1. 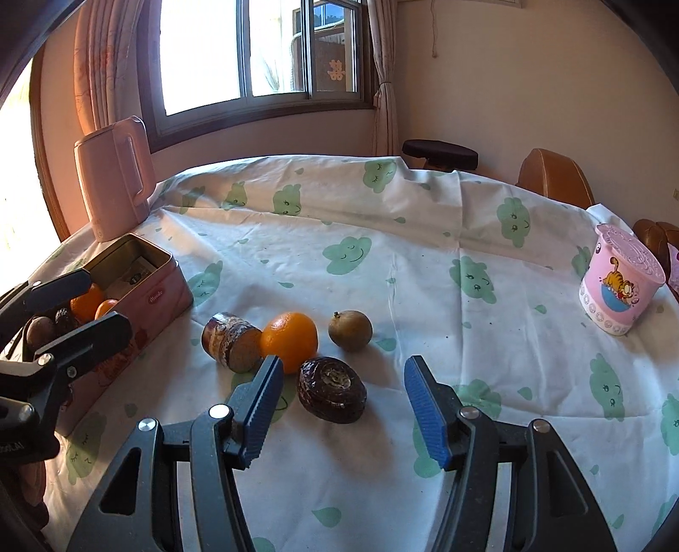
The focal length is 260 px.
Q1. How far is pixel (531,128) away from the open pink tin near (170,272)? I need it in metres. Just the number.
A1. 2.408

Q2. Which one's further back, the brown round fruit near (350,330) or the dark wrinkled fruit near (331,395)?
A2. brown round fruit

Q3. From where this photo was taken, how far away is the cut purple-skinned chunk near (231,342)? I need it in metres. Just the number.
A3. 0.140

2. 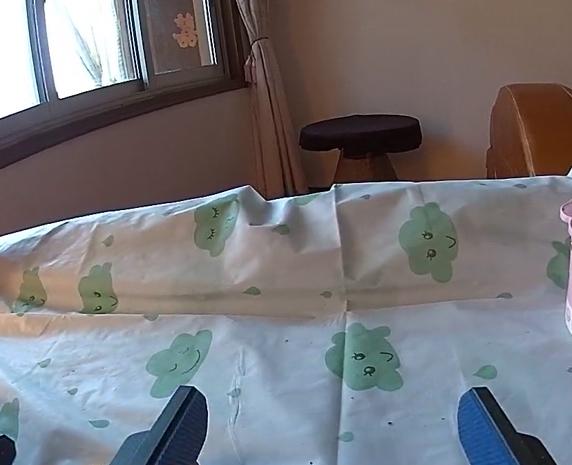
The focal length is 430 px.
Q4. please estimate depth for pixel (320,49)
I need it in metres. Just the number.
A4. 2.327

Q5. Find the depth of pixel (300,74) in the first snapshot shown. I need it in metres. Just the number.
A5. 1.299

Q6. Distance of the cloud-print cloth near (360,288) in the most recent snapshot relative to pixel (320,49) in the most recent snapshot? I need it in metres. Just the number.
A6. 2.319

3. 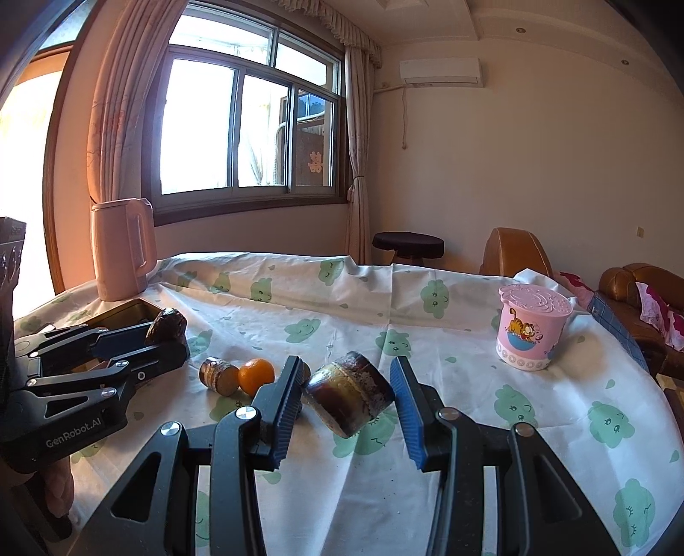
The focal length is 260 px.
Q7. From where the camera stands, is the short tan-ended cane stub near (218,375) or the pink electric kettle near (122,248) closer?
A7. short tan-ended cane stub

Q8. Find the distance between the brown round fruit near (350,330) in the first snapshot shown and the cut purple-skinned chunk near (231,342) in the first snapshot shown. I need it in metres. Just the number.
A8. 0.072

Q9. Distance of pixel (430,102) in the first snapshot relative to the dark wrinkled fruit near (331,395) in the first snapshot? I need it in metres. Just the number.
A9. 2.498

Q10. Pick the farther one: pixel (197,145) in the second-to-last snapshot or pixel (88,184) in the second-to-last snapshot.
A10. pixel (197,145) in the second-to-last snapshot

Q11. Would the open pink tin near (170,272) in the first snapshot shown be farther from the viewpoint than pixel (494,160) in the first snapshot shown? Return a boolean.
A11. false

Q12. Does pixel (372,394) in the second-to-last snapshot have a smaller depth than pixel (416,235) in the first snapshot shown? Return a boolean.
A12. true

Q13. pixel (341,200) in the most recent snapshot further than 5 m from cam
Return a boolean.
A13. false

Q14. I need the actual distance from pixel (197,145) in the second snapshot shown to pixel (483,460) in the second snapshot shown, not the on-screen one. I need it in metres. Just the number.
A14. 2.011

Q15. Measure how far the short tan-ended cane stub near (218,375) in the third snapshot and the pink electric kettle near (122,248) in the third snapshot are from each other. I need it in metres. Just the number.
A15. 0.438

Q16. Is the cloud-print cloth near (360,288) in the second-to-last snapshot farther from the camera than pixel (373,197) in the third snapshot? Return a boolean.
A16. false

